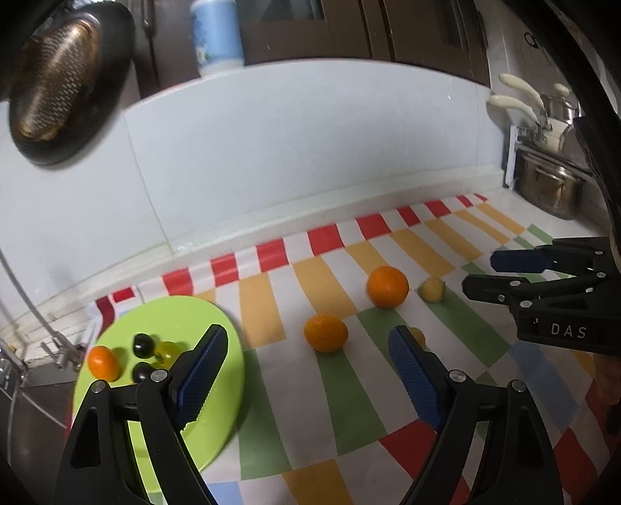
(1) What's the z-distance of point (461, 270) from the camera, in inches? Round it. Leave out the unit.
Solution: 10
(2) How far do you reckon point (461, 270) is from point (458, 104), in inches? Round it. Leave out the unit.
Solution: 13
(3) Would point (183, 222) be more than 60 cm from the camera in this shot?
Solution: no
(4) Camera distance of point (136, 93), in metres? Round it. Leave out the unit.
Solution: 0.19
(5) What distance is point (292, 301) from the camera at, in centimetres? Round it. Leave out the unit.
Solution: 25
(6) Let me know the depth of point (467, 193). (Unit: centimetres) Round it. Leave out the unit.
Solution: 39
